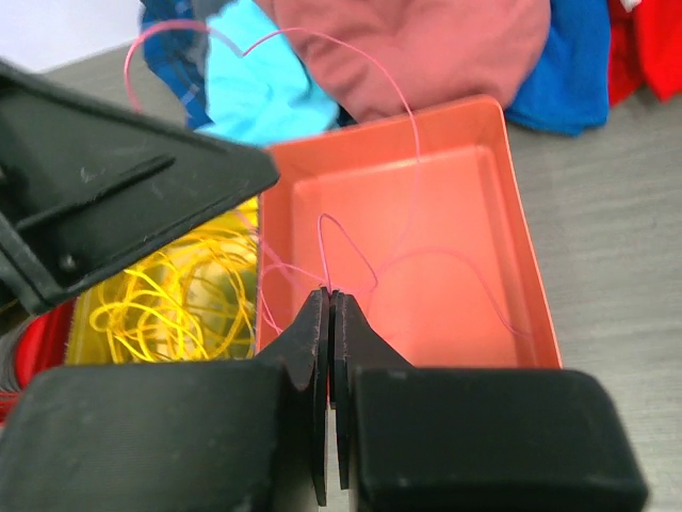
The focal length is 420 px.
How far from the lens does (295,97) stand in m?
0.330

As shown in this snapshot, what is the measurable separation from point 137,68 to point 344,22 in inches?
12.81

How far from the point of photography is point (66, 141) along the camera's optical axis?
12.4 centimetres

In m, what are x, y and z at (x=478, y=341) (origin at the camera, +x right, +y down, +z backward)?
(0.097, 0.061, -0.295)

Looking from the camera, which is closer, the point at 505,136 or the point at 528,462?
the point at 528,462

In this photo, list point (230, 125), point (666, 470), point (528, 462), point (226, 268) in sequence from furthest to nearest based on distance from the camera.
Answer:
point (226, 268) > point (230, 125) > point (666, 470) > point (528, 462)

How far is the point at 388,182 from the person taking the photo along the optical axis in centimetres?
35.5

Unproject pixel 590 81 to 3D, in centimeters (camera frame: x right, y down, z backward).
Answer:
(18.0, -12.6, -29.9)

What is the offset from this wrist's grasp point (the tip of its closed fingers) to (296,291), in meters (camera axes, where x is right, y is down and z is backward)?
(-0.035, 0.012, -0.194)

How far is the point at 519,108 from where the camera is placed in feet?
1.032

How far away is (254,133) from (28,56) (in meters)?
0.434

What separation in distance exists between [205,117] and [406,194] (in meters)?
0.205

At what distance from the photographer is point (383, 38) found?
0.308m

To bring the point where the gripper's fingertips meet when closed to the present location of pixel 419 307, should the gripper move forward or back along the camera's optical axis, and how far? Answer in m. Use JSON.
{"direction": "forward", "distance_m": 0.165}

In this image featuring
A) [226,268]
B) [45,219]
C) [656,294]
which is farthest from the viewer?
[226,268]

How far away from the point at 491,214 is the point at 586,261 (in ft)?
0.241

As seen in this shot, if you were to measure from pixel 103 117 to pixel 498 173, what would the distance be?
0.277 m

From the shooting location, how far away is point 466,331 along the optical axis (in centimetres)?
30.0

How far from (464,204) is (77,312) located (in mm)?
327

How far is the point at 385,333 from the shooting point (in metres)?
0.316

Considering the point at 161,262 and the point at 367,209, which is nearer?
the point at 367,209

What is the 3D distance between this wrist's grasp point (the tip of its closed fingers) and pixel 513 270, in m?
0.199

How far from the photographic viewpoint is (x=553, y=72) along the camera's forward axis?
0.314 metres

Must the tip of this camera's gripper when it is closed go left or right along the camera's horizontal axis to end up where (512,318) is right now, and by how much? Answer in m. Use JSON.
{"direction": "right", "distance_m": 0.122}

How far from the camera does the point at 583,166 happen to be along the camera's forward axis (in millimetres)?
315

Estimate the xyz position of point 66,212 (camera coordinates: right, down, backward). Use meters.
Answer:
(-0.081, -0.013, -0.122)

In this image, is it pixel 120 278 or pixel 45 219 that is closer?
pixel 45 219
